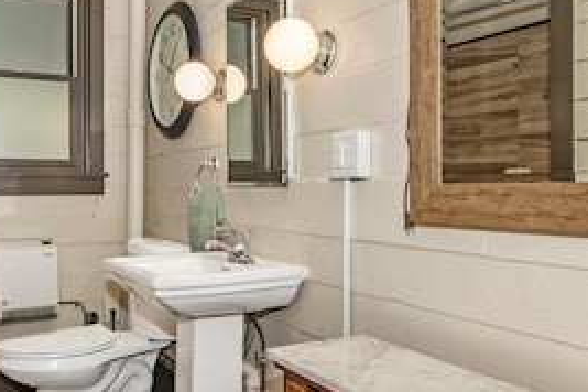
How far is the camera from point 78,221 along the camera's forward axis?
3363 millimetres

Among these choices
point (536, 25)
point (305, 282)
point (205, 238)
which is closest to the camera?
point (536, 25)

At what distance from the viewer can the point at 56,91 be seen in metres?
3.35

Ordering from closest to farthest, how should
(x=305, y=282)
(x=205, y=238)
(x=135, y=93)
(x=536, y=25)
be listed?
(x=536, y=25), (x=305, y=282), (x=205, y=238), (x=135, y=93)

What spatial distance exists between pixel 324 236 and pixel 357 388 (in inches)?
31.1

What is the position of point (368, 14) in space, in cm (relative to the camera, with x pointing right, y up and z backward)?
(21, 53, -185)

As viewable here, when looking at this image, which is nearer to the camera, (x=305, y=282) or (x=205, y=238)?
(x=305, y=282)

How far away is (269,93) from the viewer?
7.53 ft

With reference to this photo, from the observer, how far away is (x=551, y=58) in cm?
139

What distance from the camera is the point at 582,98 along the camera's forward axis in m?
1.33

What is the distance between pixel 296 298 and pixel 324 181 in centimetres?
41

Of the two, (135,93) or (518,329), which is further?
(135,93)

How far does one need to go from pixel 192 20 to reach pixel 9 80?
3.52ft

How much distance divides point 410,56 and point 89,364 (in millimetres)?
1806

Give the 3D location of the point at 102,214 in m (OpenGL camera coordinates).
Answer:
(-1.06, -0.10, -3.43)

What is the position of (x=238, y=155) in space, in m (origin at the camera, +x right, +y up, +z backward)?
(-0.23, 0.16, -2.51)

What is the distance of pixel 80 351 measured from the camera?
2.58 metres

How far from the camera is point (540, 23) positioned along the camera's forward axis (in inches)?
55.3

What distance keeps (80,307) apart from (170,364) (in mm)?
659

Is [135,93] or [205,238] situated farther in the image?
[135,93]

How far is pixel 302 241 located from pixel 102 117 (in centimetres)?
177

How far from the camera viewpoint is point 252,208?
8.02 feet

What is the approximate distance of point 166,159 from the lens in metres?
3.24
